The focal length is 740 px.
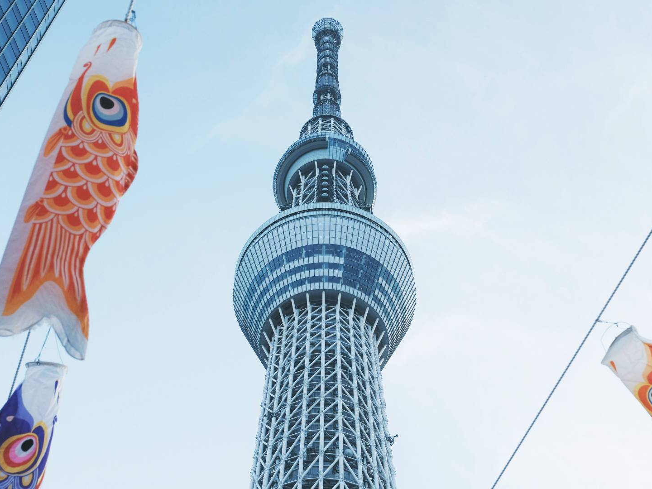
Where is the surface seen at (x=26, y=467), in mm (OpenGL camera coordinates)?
(-7196, -5366, -18199)

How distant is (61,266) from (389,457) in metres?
65.8

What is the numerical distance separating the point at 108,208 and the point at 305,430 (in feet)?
202

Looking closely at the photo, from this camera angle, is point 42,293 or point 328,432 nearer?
point 42,293

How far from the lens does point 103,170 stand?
61.8 ft

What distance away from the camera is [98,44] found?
68.3ft

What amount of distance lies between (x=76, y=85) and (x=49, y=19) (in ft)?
225

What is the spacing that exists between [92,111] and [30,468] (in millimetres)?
9024

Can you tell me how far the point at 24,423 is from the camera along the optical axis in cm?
1876

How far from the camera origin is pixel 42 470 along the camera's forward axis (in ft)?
61.2

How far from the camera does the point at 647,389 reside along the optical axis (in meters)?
23.7

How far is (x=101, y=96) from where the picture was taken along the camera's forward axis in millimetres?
19646

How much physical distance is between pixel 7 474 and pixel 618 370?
60.2 ft

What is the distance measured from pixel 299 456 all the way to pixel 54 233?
197ft

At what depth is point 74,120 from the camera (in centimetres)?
1927

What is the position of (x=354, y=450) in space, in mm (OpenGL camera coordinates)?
(2888, -20843, -74702)

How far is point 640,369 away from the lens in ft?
78.1

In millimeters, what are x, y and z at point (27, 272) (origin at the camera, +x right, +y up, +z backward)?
(-6725, -628, -17032)

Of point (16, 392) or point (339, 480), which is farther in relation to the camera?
point (339, 480)

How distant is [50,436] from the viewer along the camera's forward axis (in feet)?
63.5

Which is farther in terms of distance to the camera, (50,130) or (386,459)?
(386,459)
